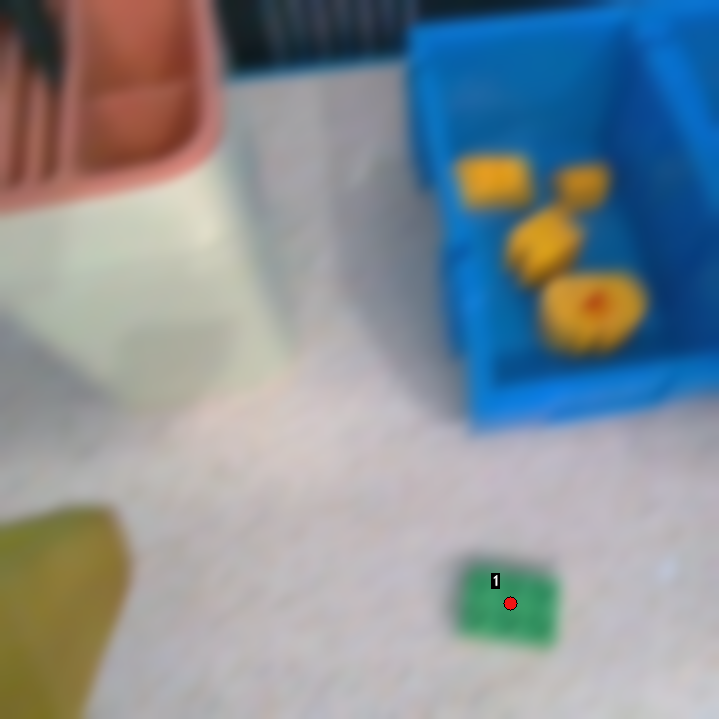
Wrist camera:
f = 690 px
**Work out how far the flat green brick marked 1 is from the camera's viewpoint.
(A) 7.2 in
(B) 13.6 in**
B

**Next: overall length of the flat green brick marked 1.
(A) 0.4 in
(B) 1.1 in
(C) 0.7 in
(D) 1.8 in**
D

